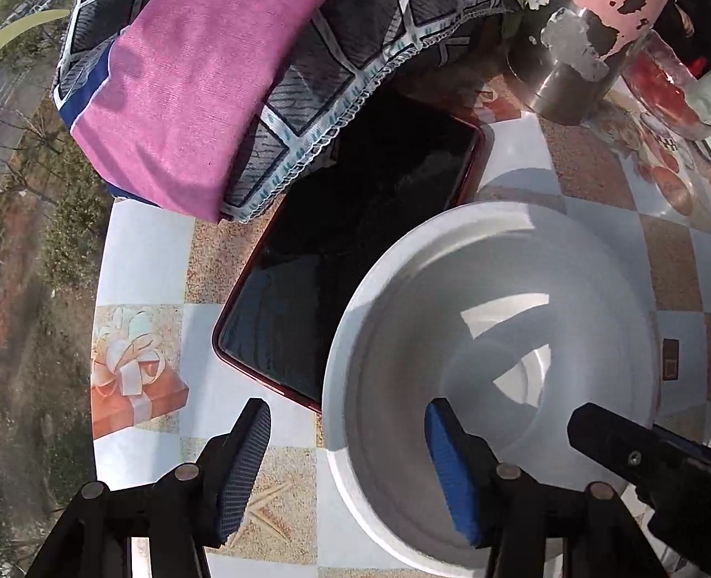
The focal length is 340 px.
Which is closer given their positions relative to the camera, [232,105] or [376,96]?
[232,105]

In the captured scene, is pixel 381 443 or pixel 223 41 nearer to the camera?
pixel 223 41

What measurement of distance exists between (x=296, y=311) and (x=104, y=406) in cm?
10.7

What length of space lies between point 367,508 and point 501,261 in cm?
8.6

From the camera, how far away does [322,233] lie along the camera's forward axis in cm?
13.3

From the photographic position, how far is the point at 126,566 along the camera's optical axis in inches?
1.70

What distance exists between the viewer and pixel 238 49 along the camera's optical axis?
6.8 centimetres

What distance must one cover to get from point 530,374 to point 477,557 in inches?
3.02

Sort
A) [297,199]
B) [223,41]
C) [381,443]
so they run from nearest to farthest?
[223,41]
[381,443]
[297,199]

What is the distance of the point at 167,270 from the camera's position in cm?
13.7

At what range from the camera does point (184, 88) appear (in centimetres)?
7.3

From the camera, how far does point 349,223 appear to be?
134 millimetres

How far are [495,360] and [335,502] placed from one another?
0.09 metres

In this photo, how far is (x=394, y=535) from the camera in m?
0.07

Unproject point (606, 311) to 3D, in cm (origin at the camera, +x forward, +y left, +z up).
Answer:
(9.9, -9.2, -0.6)

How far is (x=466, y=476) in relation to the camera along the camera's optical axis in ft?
0.23

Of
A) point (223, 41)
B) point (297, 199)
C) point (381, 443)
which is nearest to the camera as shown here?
point (223, 41)

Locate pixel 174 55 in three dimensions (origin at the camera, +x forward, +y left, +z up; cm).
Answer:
(6.6, 4.7, 6.4)

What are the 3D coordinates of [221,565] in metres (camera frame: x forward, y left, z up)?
(0.104, 0.060, -0.121)

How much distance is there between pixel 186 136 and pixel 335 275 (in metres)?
0.07

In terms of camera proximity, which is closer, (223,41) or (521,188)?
(223,41)

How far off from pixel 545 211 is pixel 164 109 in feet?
0.39

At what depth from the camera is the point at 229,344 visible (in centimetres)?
12.4
